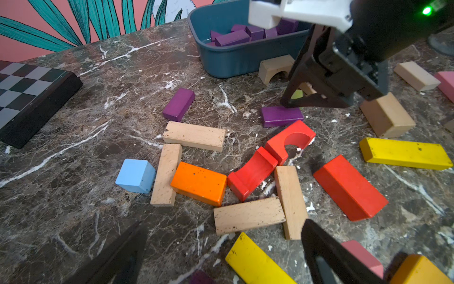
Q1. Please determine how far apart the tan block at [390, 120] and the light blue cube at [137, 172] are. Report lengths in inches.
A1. 13.1 in

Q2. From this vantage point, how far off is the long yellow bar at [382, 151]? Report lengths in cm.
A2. 20.6 cm

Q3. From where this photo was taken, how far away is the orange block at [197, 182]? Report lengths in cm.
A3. 17.8 cm

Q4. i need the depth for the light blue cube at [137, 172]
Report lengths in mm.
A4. 186 mm

